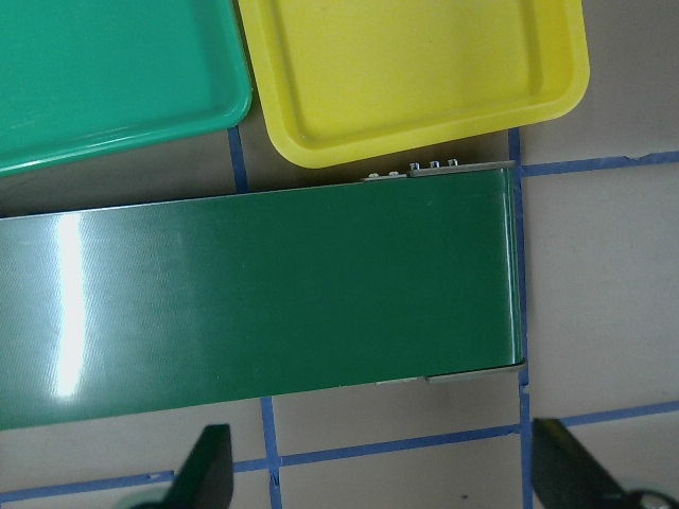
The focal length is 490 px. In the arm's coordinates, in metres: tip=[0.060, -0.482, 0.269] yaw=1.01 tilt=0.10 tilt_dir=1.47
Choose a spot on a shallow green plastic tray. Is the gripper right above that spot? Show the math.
Shallow green plastic tray: pixel (102, 76)
Where the gripper would land: (334, 314)
Error right in the picture ≈ -0.176 m
Error up in the picture ≈ 0.187 m
Picture right, in the arm's axes = (cos(yaw), sin(yaw)) = (cos(1.01), sin(1.01)) = (0.532, 0.847)
Picture up, in the arm's axes = (-sin(yaw), cos(yaw)) = (-0.847, 0.532)
Move = error right * picture right + error up * picture up = -0.176 * (0.532, 0.847) + 0.187 * (-0.847, 0.532) = (-0.252, -0.050) m
Goal = tip + move = (0.060, -0.482) + (-0.252, -0.050) = (-0.192, -0.532) m
Length of the move = sqrt((-0.252)^2 + (-0.050)^2) = 0.257 m
Lined up (within 0.02 m)? 0.257 >= 0.02, so no
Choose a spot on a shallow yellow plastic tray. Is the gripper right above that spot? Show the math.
Shallow yellow plastic tray: pixel (362, 79)
Where the gripper would land: (334, 314)
Error right in the picture ≈ 0.031 m
Error up in the picture ≈ 0.186 m
Picture right, in the arm's axes = (cos(yaw), sin(yaw)) = (cos(1.01), sin(1.01)) = (0.532, 0.847)
Picture up, in the arm's axes = (-sin(yaw), cos(yaw)) = (-0.847, 0.532)
Move = error right * picture right + error up * picture up = 0.031 * (0.532, 0.847) + 0.186 * (-0.847, 0.532) = (-0.141, 0.125) m
Goal = tip + move = (0.060, -0.482) + (-0.141, 0.125) = (-0.081, -0.357) m
Length of the move = sqrt((-0.141)^2 + 0.125^2) = 0.188 m
Lined up (within 0.02 m)? 0.188 >= 0.02, so no
